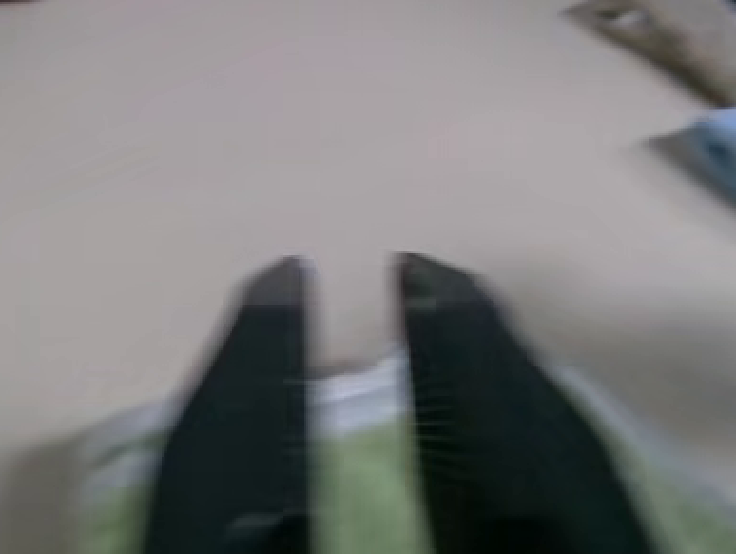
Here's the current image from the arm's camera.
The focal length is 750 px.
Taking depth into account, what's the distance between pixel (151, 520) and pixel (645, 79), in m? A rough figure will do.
0.59
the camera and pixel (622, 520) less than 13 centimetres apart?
yes
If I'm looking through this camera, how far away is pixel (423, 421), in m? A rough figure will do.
0.08
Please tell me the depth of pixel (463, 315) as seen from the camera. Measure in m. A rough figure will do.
0.08
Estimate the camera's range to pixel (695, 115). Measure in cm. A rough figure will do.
55
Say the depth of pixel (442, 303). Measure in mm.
82
